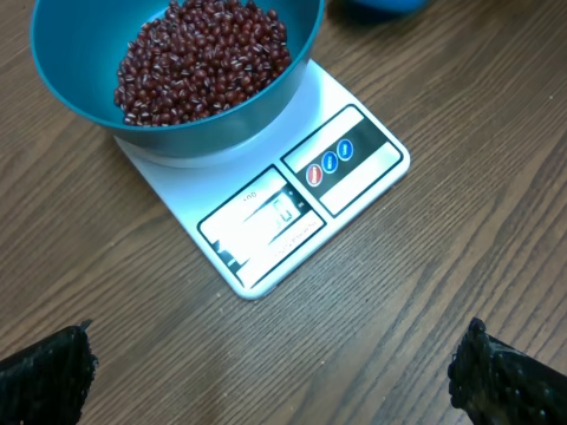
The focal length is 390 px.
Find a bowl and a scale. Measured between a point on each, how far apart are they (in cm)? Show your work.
Bowl: at (83, 30), depth ≈ 24.8 cm
Scale: at (261, 198), depth ≈ 25.7 cm
Difference in the image plane ≈ 16.0 cm
Depth difference = 25.7 − 24.8 = 0.9 cm
Distance = √(difference in the image plane² + depth difference²) = √(16.0² + 0.9²) = 16.0 cm
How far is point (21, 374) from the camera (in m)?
0.072
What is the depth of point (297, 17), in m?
0.246
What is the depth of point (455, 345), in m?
0.235
